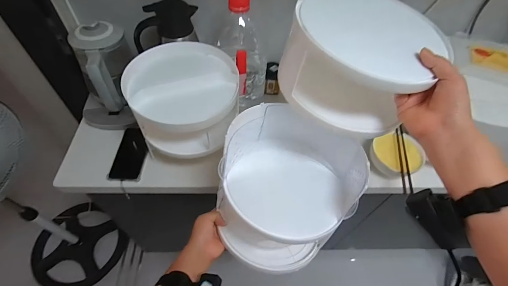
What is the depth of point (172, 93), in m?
0.555
